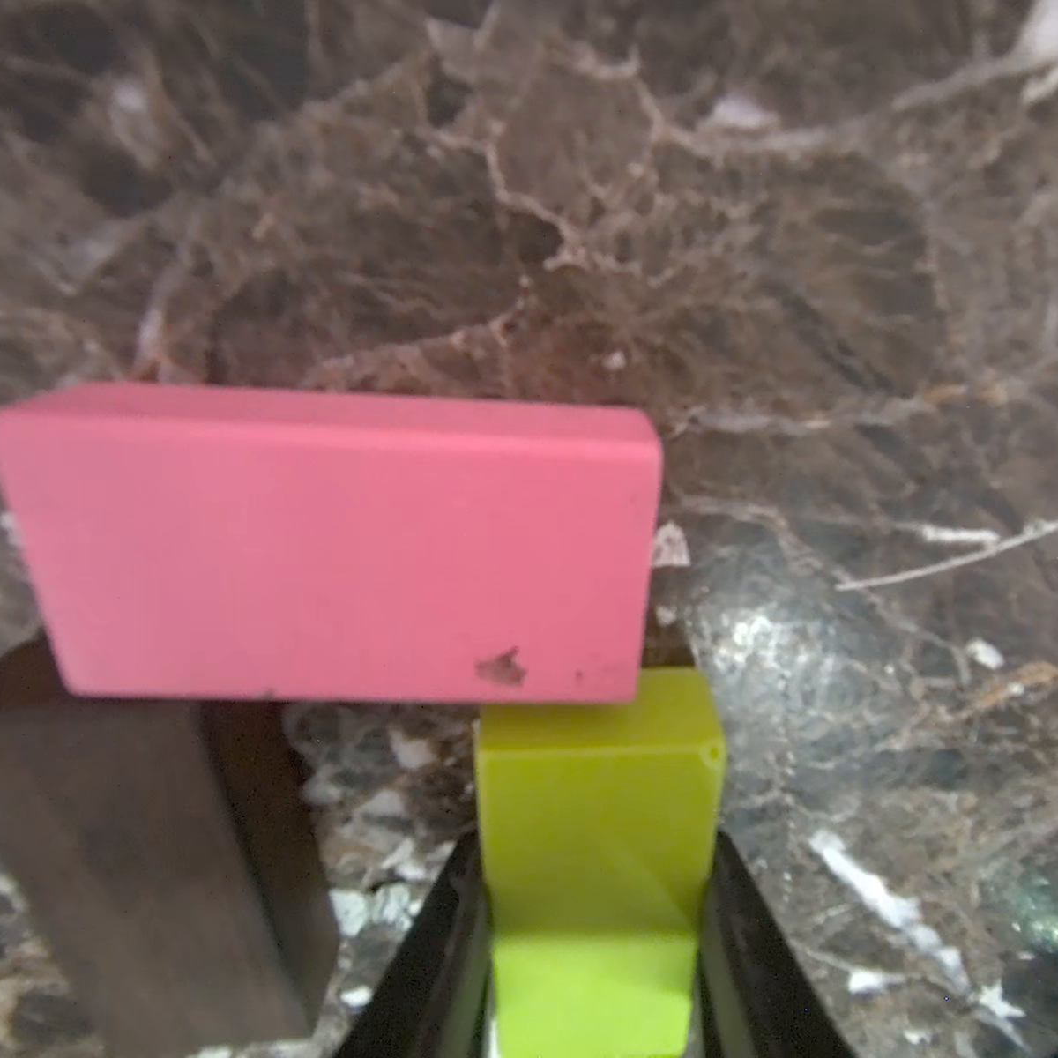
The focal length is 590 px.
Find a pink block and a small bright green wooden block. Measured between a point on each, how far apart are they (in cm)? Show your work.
Pink block: pixel (270, 545), depth ~ 5.4 cm
Small bright green wooden block: pixel (599, 780), depth ~ 7.0 cm
Gap across the image ~ 4.0 cm
Depth gap = 7.0 - 5.4 = 1.6 cm
Straight-line distance = sqrt(gap across the image**2 + depth gap**2) = sqrt(4.0**2 + 1.6**2) = 4.3 cm
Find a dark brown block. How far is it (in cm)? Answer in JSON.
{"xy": [140, 813], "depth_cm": 6.6}
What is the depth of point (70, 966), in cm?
7.6
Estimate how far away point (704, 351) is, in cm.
6.4
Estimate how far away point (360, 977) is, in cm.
10.3
